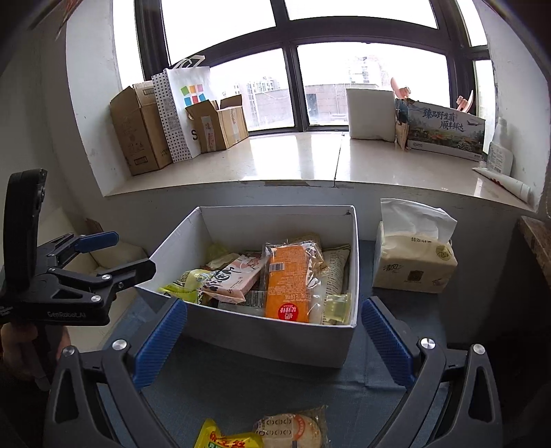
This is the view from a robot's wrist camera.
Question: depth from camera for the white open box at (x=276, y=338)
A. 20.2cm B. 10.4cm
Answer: A

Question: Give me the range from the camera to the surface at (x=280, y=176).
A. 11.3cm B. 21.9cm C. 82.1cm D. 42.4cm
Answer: D

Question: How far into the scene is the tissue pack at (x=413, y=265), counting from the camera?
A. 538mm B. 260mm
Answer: B

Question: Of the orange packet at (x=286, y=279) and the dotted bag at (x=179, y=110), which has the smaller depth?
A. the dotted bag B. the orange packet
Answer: B

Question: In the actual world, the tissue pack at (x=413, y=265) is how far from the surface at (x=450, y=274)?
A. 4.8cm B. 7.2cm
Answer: B

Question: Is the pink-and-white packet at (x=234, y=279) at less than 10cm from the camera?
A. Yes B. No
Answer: B

